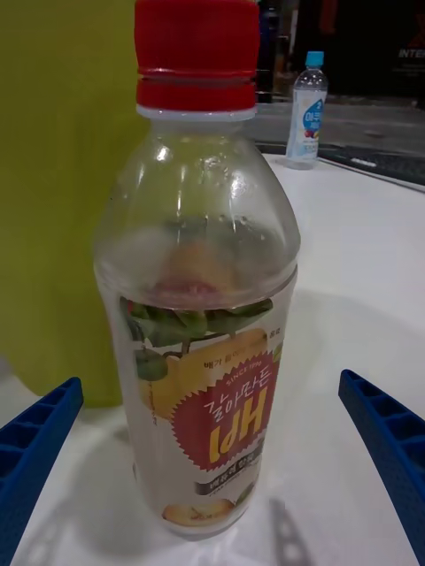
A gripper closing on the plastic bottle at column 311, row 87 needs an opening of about 52 mm.
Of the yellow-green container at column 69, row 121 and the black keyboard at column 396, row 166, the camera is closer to the yellow-green container.
